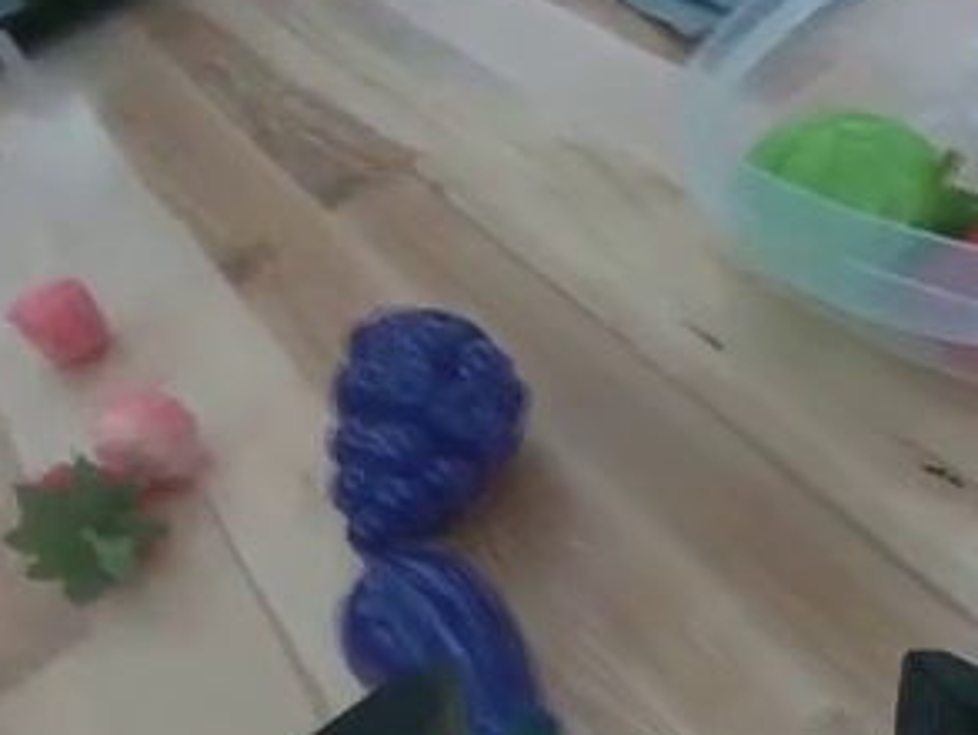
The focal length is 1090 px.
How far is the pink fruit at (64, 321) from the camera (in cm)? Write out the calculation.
Physical size ≈ 3.1 cm
Edges: (30, 287), (98, 355)
Size in the image = √((98 - 30)² + (355 - 287)²) = 96 px
Distance from the camera = focal length · physical size / size in the image = 1090 · 3.1 / 96 = 35.2 cm
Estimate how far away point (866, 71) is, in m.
0.36
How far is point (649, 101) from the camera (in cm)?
38.4
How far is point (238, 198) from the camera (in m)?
0.41
